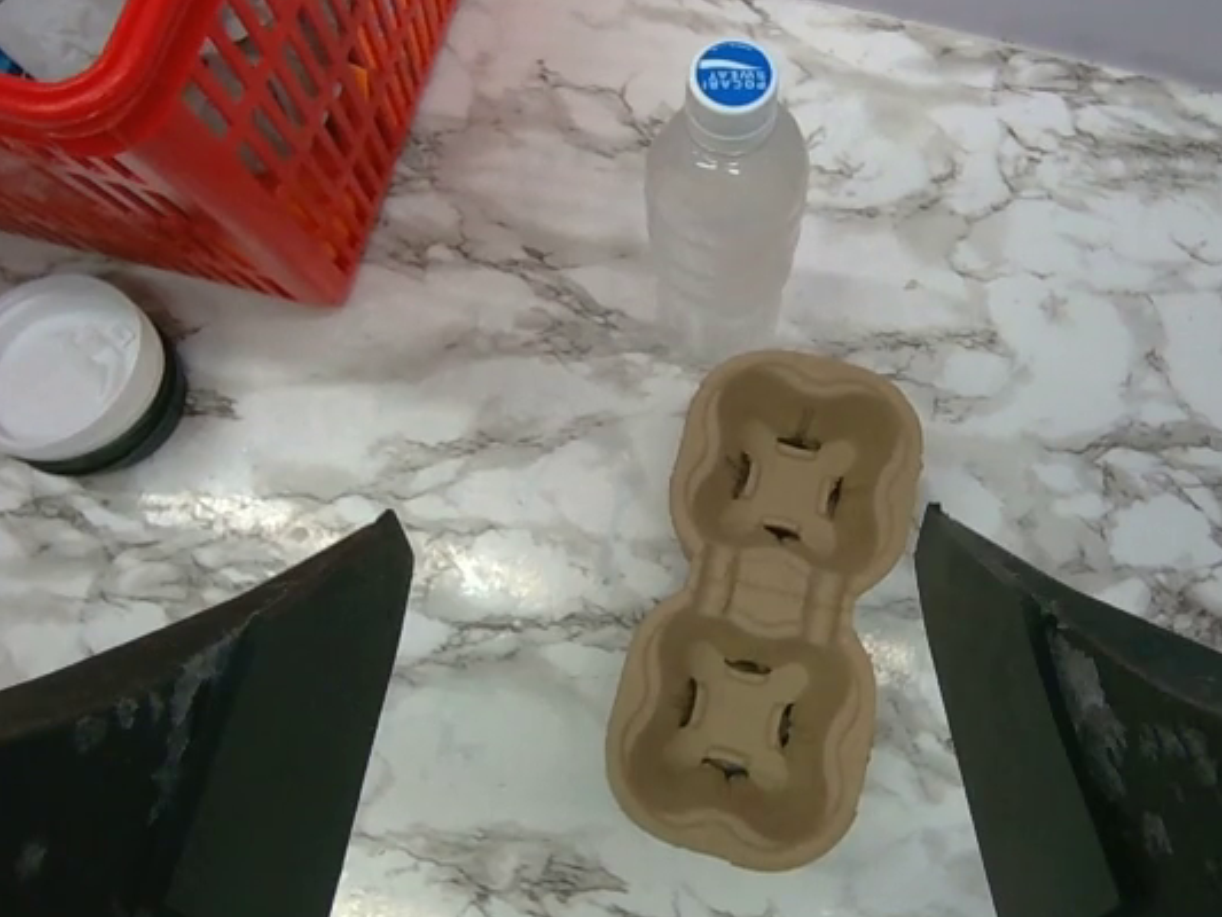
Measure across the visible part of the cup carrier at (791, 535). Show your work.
True size ≈ 21.4 cm
Edge pixels: (710, 854), (836, 361)
Apparent size = √((836 - 710)² + (854 - 361)²) = 509 px
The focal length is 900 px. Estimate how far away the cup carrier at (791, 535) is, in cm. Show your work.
Depth = focal length · true size / apparent size = 900 · 21.4 / 509 = 37.8 cm
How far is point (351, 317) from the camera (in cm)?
48.9
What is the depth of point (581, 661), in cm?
44.3
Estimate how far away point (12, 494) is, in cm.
46.2
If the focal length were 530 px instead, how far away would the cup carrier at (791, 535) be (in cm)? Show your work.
Depth = focal length · true size / apparent size = 530 · 21.4 / 509 = 22.3 cm
